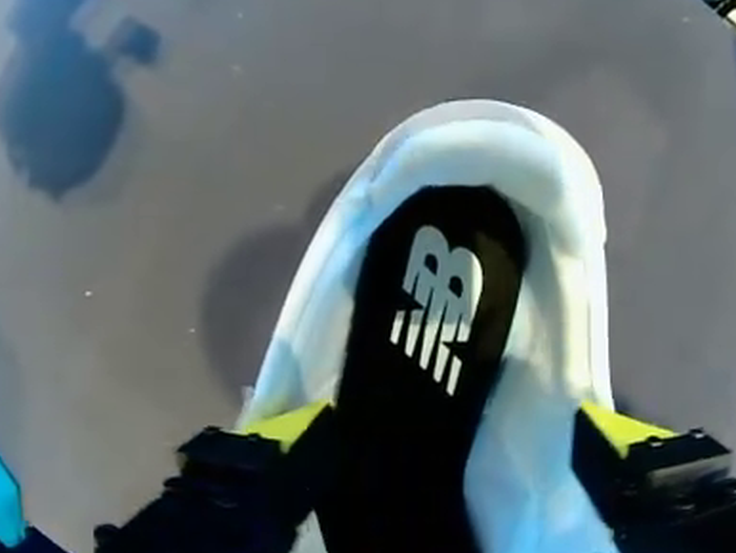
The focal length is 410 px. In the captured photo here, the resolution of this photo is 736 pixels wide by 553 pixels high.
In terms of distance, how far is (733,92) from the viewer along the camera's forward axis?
161 millimetres

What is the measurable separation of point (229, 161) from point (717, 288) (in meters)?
0.28

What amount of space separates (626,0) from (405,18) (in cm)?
14.4

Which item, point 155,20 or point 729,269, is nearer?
point 729,269

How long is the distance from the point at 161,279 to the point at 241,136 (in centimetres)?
8.7

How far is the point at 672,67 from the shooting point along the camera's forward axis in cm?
16.7

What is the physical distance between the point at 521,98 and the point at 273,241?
144 millimetres

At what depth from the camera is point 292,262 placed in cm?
19.3

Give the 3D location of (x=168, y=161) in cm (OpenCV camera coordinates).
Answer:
(-11.6, -6.1, 20.3)

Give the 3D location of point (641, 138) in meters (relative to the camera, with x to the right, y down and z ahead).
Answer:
(0.145, -0.075, 0.171)

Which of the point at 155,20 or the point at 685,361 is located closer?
the point at 685,361

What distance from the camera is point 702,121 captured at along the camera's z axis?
0.17m

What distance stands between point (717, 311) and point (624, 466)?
0.18 m

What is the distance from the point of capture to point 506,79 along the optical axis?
181 mm

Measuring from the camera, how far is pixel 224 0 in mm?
201

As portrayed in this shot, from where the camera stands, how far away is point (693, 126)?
16.6 cm

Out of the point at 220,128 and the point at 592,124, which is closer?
the point at 592,124

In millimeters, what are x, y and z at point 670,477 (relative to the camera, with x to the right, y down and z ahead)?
(55, 41, 54)

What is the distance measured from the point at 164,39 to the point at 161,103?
0.164 ft

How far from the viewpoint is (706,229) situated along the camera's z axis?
0.17 m

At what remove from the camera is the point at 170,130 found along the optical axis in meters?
0.20
